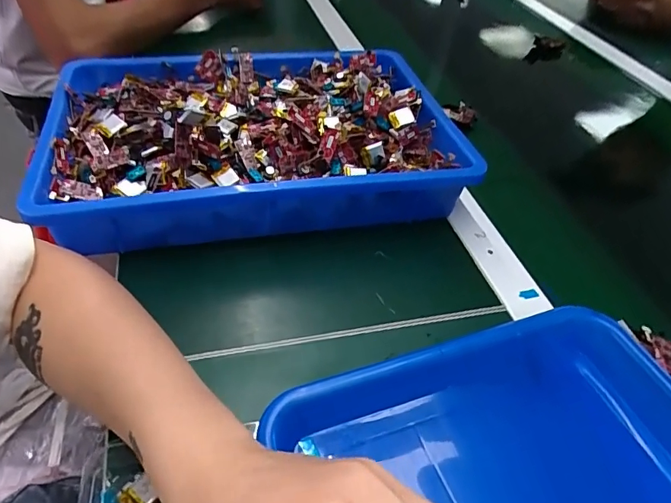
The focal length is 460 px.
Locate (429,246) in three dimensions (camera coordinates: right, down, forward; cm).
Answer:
(8.4, -0.5, 42.8)

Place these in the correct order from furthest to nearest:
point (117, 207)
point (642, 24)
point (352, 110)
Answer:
point (642, 24) → point (352, 110) → point (117, 207)

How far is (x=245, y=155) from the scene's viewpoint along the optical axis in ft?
1.364

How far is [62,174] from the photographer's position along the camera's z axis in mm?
379

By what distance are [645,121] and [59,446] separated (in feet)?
5.265

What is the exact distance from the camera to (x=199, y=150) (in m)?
0.403

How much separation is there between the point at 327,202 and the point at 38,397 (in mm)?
742

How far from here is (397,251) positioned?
0.421 m

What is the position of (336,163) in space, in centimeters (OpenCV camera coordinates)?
(0.1, -7.6, 40.2)

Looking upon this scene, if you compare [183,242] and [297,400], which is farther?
[183,242]

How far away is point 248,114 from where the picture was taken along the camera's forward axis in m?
0.455

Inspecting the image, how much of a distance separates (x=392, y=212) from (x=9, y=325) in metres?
0.300

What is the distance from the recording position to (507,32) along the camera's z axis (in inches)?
42.63

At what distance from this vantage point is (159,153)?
406 mm

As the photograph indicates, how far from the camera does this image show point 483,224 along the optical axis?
437 mm

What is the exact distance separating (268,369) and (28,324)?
6.21 inches

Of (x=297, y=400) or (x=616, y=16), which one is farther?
(x=616, y=16)

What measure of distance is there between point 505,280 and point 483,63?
929mm

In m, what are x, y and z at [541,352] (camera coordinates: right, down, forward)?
(0.129, 0.063, 0.303)

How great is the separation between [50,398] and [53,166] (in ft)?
1.986

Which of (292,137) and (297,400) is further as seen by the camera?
(292,137)

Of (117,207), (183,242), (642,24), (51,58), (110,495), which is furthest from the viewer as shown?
(642,24)

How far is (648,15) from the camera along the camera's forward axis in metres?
0.895
